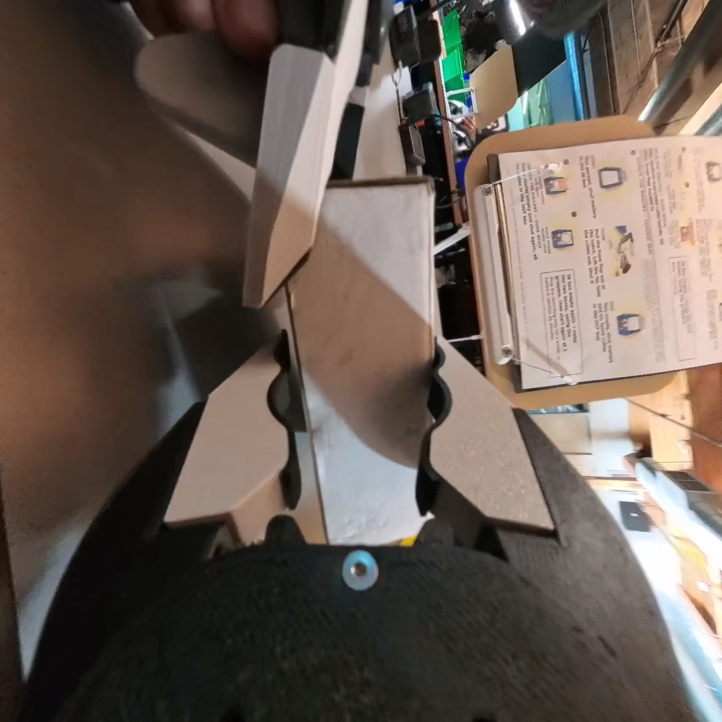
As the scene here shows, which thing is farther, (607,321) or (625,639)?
(607,321)

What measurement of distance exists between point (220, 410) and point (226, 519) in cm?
3.4

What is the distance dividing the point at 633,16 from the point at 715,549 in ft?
23.254

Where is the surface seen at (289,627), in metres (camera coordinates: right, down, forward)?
(-0.010, 0.038, 0.044)

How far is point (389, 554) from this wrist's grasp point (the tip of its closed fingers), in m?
0.112

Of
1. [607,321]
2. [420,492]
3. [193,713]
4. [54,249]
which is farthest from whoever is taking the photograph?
[607,321]

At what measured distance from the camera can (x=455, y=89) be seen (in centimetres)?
186.2

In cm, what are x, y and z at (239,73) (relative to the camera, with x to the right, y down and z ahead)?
(-3.4, -8.1, 8.6)

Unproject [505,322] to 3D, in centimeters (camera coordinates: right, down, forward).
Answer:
(16.8, -4.4, 35.3)

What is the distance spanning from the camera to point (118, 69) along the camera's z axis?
133 mm

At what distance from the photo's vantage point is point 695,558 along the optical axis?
465.2 centimetres

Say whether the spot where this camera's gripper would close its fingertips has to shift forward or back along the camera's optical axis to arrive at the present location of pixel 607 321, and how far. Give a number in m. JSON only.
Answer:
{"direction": "forward", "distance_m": 0.212}

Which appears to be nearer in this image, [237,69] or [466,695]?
[466,695]

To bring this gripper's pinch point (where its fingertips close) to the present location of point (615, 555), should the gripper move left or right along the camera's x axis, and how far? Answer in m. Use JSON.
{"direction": "right", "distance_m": 0.047}

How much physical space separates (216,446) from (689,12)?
653.1cm

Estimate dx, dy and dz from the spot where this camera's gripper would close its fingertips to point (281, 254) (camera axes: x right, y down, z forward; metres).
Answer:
(-0.024, -0.017, -0.063)

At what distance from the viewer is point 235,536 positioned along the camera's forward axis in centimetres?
6.4

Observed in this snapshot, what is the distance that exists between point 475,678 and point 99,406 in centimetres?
13.6

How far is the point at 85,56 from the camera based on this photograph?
122mm

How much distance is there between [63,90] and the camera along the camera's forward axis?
114 millimetres

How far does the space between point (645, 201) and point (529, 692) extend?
51.7cm

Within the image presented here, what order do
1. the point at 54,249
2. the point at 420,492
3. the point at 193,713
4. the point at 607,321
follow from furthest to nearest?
1. the point at 607,321
2. the point at 54,249
3. the point at 420,492
4. the point at 193,713

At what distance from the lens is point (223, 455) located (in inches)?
2.91

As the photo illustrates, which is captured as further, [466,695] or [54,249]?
[54,249]

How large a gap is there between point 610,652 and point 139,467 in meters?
0.094

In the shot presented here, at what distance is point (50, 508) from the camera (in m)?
0.098

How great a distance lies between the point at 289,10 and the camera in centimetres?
7.2
